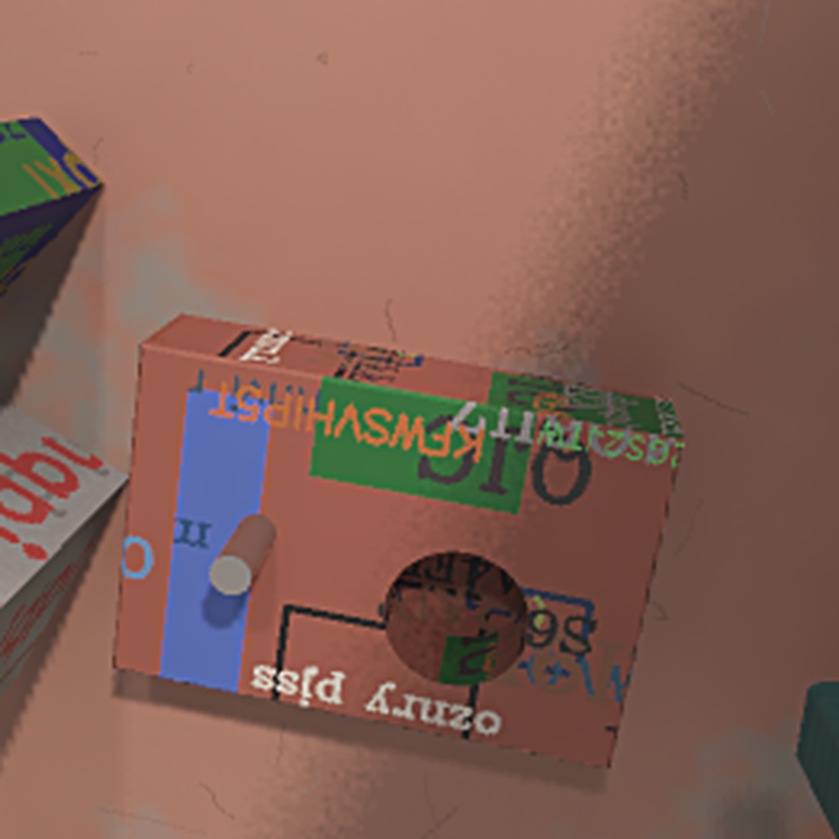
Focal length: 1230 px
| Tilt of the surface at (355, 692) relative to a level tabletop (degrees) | 0 deg |
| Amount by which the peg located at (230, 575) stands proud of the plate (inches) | 0.5 inches |
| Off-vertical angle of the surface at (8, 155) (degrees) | 0 deg |
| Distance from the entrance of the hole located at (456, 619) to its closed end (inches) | 0.5 inches |
